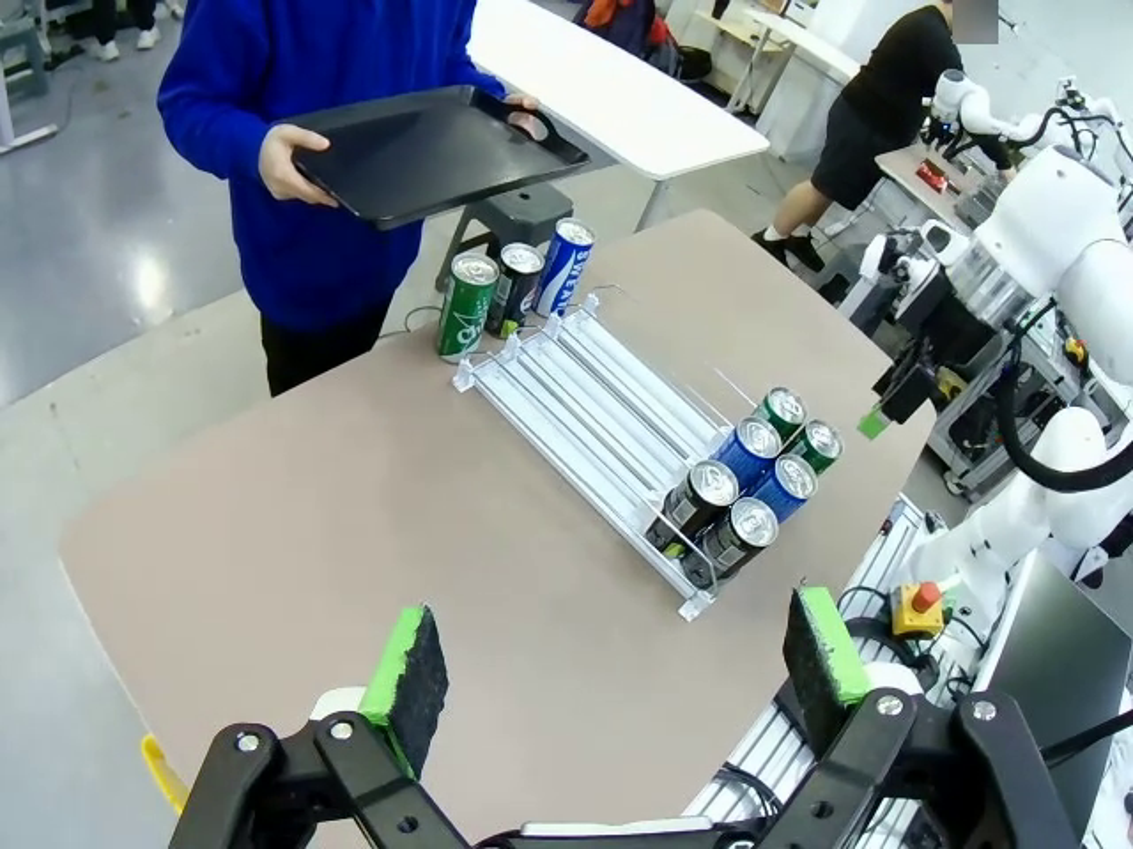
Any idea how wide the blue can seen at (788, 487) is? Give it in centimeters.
5.9 centimeters
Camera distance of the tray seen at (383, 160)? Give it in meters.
0.675 meters
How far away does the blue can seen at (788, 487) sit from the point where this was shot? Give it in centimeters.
60.9 centimeters
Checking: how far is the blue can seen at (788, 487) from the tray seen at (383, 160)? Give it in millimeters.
571 millimeters
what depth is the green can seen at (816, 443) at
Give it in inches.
25.9 inches
